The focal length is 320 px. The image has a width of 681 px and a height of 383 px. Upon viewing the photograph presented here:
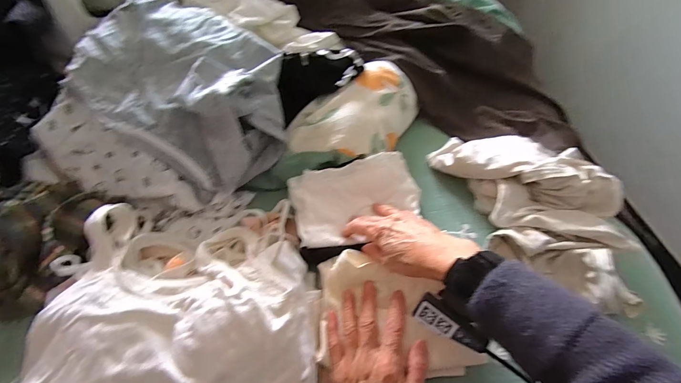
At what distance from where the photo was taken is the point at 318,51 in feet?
1.73

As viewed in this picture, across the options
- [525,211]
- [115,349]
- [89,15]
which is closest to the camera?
[115,349]

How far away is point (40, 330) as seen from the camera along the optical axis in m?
0.33

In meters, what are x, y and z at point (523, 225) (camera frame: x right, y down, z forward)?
(0.238, 0.044, 0.422)

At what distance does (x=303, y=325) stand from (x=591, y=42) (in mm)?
1444

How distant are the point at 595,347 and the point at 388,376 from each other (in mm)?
186

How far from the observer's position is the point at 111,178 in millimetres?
472

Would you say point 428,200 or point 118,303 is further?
point 428,200

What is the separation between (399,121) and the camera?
56.0 cm

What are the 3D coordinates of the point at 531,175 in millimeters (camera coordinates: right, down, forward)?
(249, -21, 422)

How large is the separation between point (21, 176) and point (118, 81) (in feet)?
0.69

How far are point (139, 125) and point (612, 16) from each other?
1510 mm

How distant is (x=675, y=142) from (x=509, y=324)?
1096mm

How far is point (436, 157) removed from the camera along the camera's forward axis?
1.647ft

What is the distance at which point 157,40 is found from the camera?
0.48m

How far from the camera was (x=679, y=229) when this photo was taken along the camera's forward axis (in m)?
0.90

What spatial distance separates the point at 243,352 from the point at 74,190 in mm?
362

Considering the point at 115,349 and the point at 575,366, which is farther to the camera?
the point at 115,349

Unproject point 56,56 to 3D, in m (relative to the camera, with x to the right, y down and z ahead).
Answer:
(-0.503, -0.240, 0.575)

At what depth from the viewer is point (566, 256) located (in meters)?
0.40

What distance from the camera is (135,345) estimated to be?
0.32 meters

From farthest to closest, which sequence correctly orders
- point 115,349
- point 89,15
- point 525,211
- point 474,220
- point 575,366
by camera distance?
point 89,15 → point 474,220 → point 525,211 → point 115,349 → point 575,366
